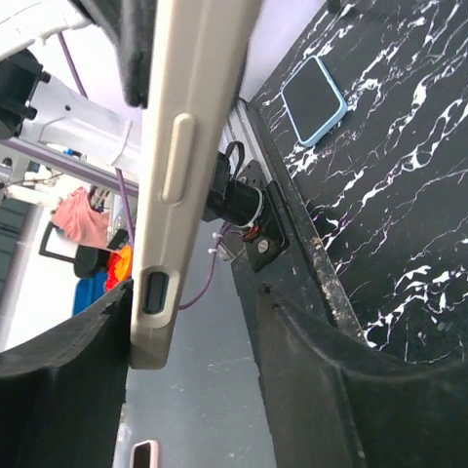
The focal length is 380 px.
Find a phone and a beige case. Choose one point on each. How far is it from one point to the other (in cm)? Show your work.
Phone: pixel (315, 104), depth ~ 52.8 cm
Beige case: pixel (203, 34), depth ~ 5.2 cm
Offset in the image plane ~ 22.3 cm
Depth offset = 52.8 - 5.2 = 47.6 cm
Straight-line distance = sqrt(offset in the image plane**2 + depth offset**2) = sqrt(22.3**2 + 47.6**2) = 52.6 cm
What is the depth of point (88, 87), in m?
0.720
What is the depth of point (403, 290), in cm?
34.4
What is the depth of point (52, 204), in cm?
145.5
